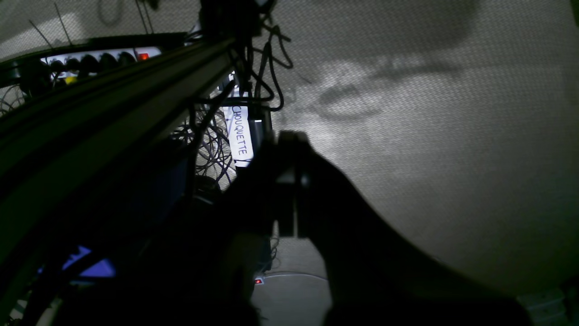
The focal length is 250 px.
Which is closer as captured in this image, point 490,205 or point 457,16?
point 457,16

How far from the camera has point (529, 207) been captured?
33.21 inches

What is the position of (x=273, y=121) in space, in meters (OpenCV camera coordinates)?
(-0.046, -0.121, 0.717)

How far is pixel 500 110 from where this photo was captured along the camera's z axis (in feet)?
2.25

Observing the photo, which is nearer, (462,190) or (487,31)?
(487,31)

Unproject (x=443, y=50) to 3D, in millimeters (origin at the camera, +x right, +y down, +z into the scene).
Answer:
(386, -282, 619)

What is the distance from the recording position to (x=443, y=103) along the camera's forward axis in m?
0.68

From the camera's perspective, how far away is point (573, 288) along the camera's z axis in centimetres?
98.2

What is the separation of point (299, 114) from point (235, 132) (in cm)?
18.7

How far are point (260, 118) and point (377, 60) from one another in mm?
335

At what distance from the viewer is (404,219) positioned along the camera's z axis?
88.1cm

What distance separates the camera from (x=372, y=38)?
24.05 inches

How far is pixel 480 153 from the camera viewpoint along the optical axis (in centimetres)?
74.8

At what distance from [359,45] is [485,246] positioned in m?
0.89

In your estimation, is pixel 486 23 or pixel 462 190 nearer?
pixel 486 23

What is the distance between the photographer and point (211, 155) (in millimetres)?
736

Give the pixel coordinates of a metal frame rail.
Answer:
[113, 104]

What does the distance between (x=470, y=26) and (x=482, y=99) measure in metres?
0.20
